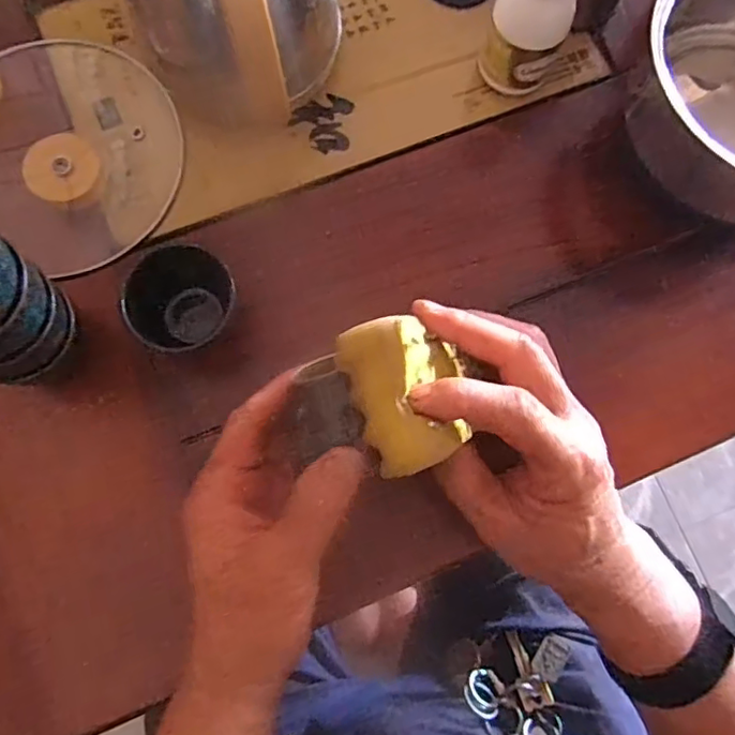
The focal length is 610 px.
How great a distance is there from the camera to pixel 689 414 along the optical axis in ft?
1.276

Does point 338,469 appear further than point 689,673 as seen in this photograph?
No

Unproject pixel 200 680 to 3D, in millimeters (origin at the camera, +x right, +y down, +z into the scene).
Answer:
(-75, 141, 283)

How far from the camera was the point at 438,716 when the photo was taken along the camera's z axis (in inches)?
19.39

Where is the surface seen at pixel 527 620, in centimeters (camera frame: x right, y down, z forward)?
(13.4, 21.1, 52.4)

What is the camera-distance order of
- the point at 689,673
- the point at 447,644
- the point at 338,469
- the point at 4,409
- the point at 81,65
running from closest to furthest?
the point at 338,469 < the point at 689,673 < the point at 4,409 < the point at 81,65 < the point at 447,644

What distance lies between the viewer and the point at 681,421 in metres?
0.389

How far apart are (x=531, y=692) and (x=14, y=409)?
43.6 cm

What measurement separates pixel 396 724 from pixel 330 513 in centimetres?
30.2

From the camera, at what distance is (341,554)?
362mm

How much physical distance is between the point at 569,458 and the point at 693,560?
3.064ft

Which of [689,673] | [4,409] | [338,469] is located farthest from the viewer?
[4,409]

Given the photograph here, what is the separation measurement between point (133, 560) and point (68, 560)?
0.124 feet

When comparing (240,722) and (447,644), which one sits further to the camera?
(447,644)

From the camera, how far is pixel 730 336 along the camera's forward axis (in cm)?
39.7

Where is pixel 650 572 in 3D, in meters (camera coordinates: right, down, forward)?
(0.146, 0.106, 0.324)

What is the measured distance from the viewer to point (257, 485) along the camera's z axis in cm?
30.2

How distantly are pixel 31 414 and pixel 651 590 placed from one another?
367mm

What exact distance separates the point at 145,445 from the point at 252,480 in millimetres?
140

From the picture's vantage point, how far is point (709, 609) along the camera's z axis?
0.326m

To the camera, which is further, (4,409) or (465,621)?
(465,621)

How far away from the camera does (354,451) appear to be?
270mm

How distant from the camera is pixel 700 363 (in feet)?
1.294
